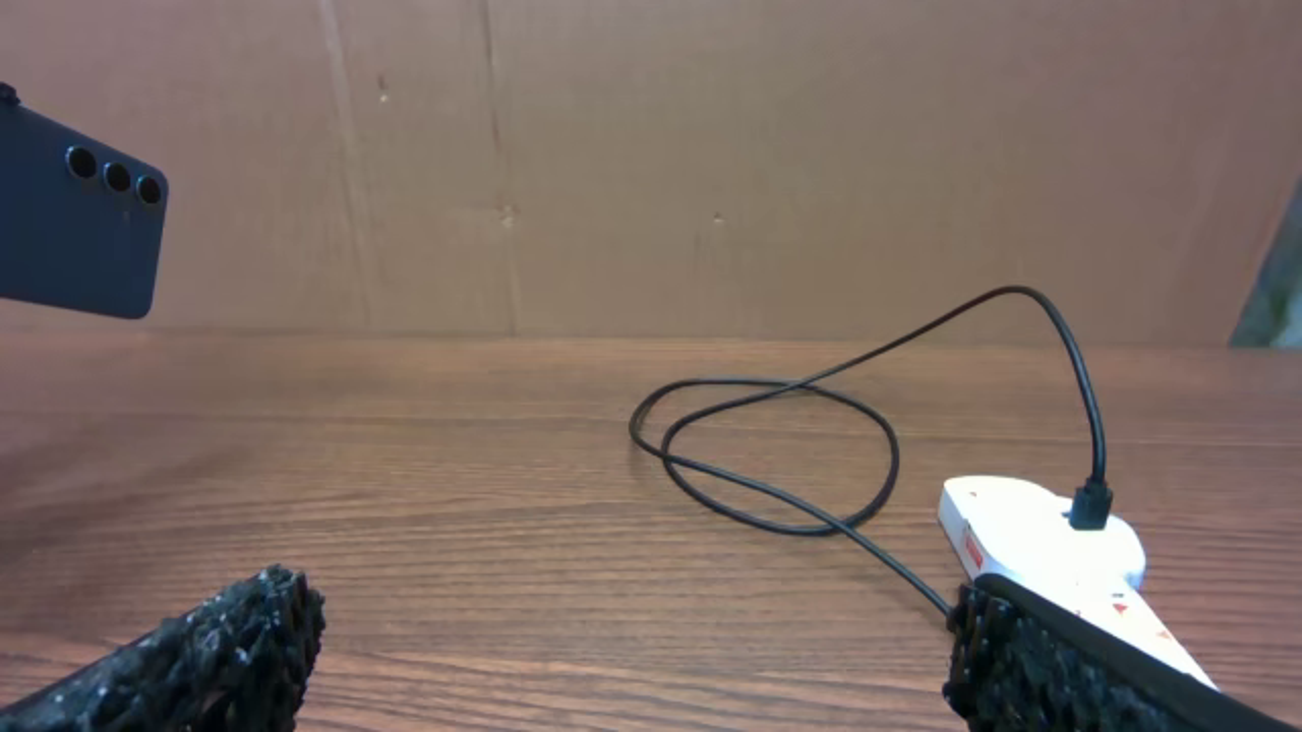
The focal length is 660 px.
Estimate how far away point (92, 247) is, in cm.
28.7
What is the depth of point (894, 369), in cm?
56.3
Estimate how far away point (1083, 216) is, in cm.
56.3
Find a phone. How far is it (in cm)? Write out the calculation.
Location: (84, 196)
Opposite edges: (60, 306), (85, 135)
Apparent size = sqrt((85 - 60)^2 + (306 - 135)^2) = 173 px
Real size ≈ 7.4 cm
Distance = focal length * real size / apparent size = 660 * 7.4 / 173 = 28.2 cm
